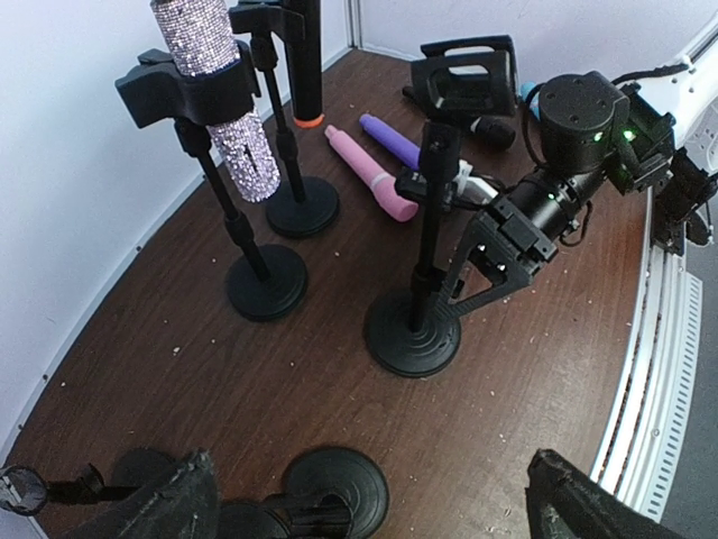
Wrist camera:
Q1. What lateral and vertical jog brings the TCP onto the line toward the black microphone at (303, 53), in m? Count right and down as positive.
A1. (-0.064, -0.153)

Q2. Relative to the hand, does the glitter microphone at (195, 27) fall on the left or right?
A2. left

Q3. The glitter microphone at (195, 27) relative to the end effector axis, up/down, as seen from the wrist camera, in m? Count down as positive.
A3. -0.147

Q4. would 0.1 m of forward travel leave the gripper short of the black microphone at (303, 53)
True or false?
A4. True.

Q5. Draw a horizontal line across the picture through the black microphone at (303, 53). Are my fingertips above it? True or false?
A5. False.

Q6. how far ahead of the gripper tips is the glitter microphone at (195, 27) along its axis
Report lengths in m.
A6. 0.139

